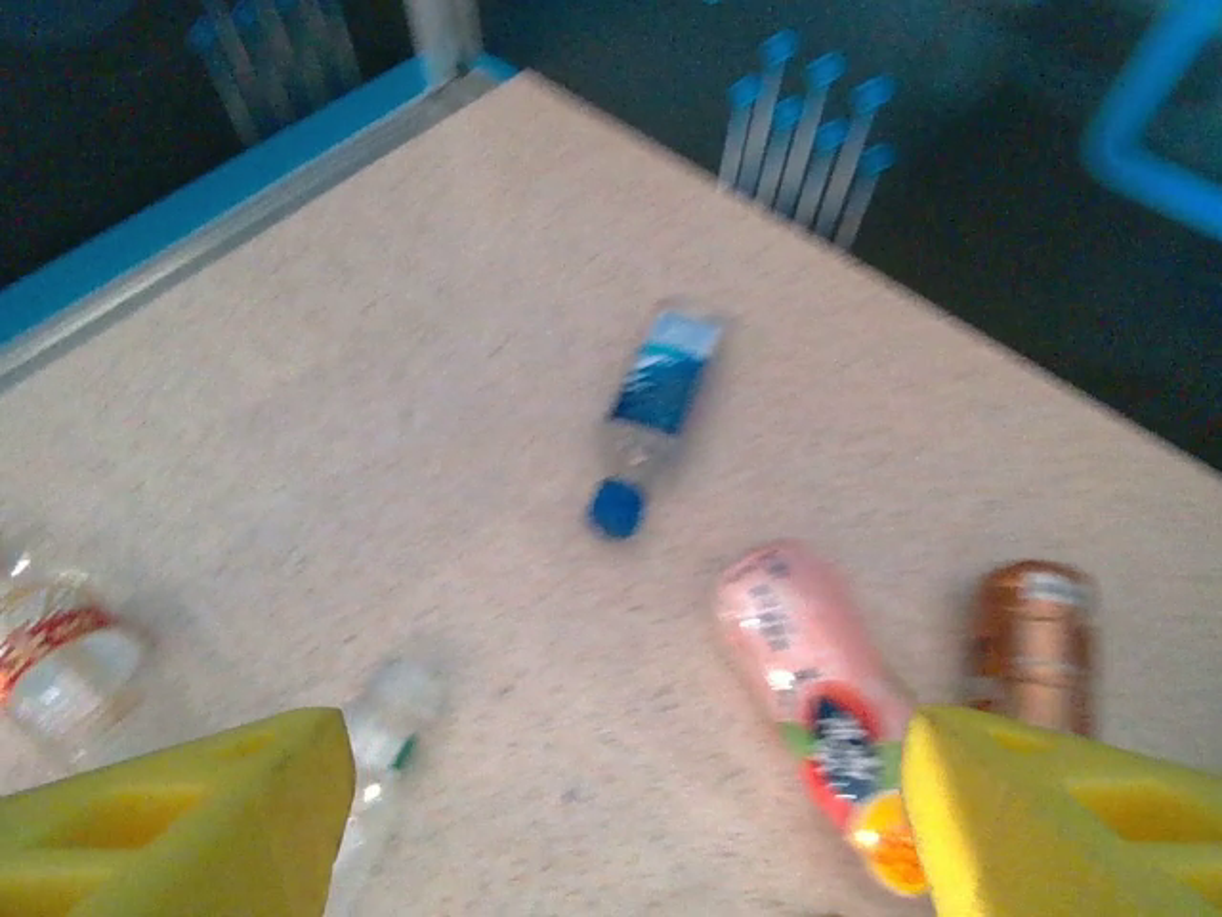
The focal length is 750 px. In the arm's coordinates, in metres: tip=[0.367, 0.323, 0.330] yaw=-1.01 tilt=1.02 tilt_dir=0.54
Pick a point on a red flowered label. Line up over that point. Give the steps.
Red flowered label: pixel (31, 640)
Where the gripper would land: (598, 885)
Gap right in the image ≈ -0.272 m
Gap up in the image ≈ 0.097 m
Image right, in the arm's axes = (cos(yaw), sin(yaw)) = (cos(-1.01), sin(-1.01)) = (0.532, -0.847)
Image up, in the arm's axes = (-sin(yaw), cos(yaw)) = (0.847, 0.532)
Move = gap right × image right + gap up × image up = -0.272 × (0.532, -0.847) + 0.097 × (0.847, 0.532) = (-0.063, 0.282) m
Goal = tip + move = (0.367, 0.323) + (-0.063, 0.282) = (0.304, 0.605) m
Distance to move = √((-0.063)² + 0.282²) = 0.289 m
Lined up already (within 0.02 m)? 0.289 ≥ 0.02, so no
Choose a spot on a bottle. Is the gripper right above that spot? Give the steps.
Bottle: pixel (646, 419)
Where the gripper would land: (598, 885)
Gap right in the image ≈ 0.025 m
Gap up in the image ≈ 0.232 m
Image right, in the arm's axes = (cos(yaw), sin(yaw)) = (cos(-1.01), sin(-1.01)) = (0.532, -0.847)
Image up, in the arm's axes = (-sin(yaw), cos(yaw)) = (0.847, 0.532)
Move = gap right × image right + gap up × image up = 0.025 × (0.532, -0.847) + 0.232 × (0.847, 0.532) = (0.210, 0.102) m
Goal = tip + move = (0.367, 0.323) + (0.210, 0.102) = (0.577, 0.425) m
Distance to move = √(0.210² + 0.102²) = 0.233 m
Lined up (within 0.02 m)? 0.233 ≥ 0.02, so no
